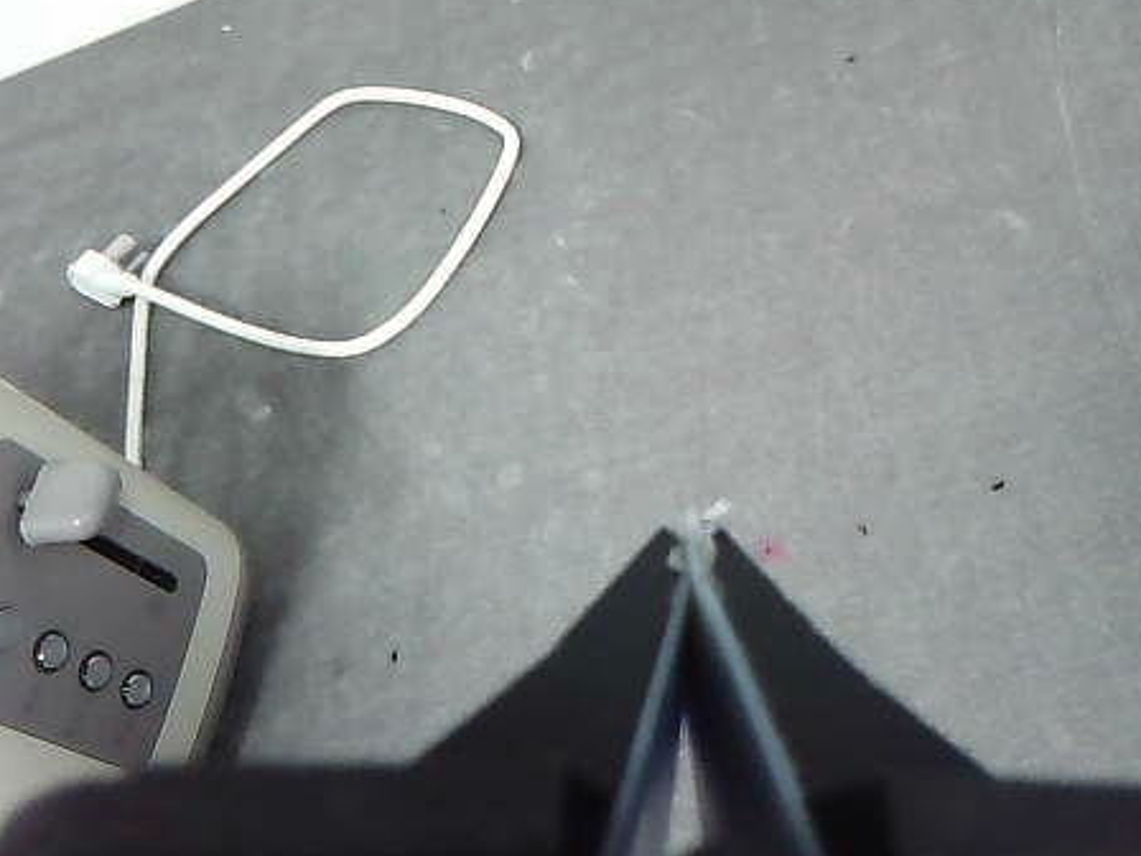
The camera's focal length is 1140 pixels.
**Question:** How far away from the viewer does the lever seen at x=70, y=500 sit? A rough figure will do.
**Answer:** 369 millimeters

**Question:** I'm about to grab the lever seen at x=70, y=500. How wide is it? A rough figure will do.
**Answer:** 30 millimeters

